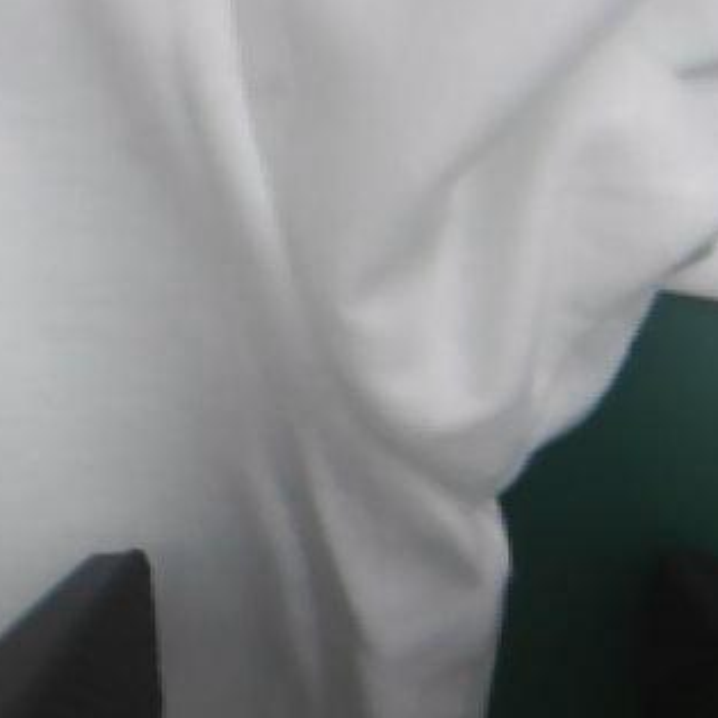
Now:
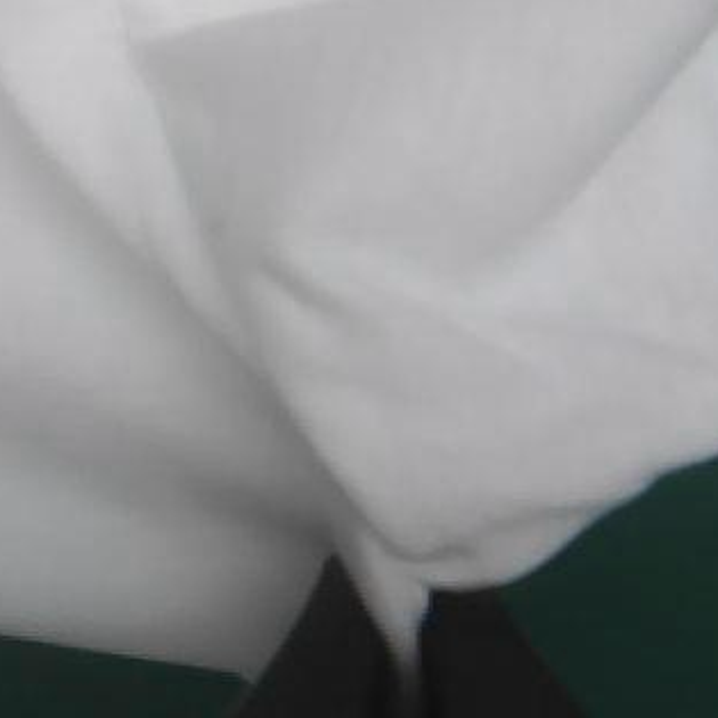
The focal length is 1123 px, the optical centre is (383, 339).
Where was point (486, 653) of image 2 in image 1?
on the gripper
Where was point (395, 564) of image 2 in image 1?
moved
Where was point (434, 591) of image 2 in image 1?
on the gripper
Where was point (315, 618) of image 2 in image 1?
on the gripper
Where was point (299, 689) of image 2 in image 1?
on the gripper
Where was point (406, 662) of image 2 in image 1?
on the gripper
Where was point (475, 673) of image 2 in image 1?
on the gripper
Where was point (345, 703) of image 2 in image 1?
on the gripper
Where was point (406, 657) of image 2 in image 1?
on the gripper
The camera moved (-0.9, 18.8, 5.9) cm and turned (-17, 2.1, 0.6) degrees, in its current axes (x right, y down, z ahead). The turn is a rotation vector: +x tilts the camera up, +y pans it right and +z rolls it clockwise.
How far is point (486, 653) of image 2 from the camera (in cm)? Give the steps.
Same point in image 1: it moves with the camera, so can't triangulate
Estimated depth ≈ 9.5 cm
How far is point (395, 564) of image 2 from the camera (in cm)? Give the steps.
Same point in image 1: it moved, so can't triangulate
Estimated depth ≈ 11.3 cm
